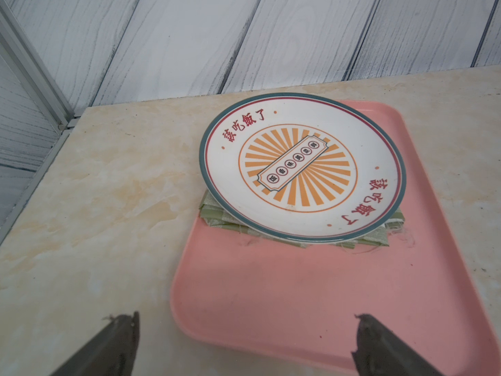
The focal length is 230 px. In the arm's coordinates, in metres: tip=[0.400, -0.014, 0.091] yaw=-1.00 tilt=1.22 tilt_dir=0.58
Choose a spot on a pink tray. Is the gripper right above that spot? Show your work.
Pink tray: at (266, 297)
Going straight down, the gripper lands at: (242, 357)
Error right in the picture ≈ 0.019 m
Error up in the picture ≈ 0.035 m
Picture right, in the arm's axes = (cos(yaw), sin(yaw)) = (cos(-1.00), sin(-1.00)) = (0.540, -0.841)
Picture up, in the arm's axes = (-sin(yaw), cos(yaw)) = (0.841, 0.540)
Move = error right · picture right + error up · picture up = 0.019 · (0.540, -0.841) + 0.035 · (0.841, 0.540) = (0.040, 0.003) m
Goal = tip + move = (0.400, -0.014) + (0.040, 0.003) = (0.440, -0.011) m
Length of the move = √(0.040² + 0.003²) = 0.040 m
Lined up (within 0.02 m)? 0.040 ≥ 0.02, so no
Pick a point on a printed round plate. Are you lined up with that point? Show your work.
Printed round plate: at (303, 168)
Going straight down, the gripper lands at: (242, 357)
Error right in the picture ≈ 0.066 m
Error up in the picture ≈ 0.147 m
Picture right, in the arm's axes = (cos(yaw), sin(yaw)) = (cos(-1.00), sin(-1.00)) = (0.540, -0.841)
Picture up, in the arm's axes = (-sin(yaw), cos(yaw)) = (0.841, 0.540)
Move = error right · picture right + error up · picture up = 0.066 · (0.540, -0.841) + 0.147 · (0.841, 0.540) = (0.159, 0.024) m
Goal = tip + move = (0.400, -0.014) + (0.159, 0.024) = (0.559, 0.010) m
Length of the move = √(0.159² + 0.024²) = 0.161 m
Lined up (within 0.02 m)? 0.161 ≥ 0.02, so no
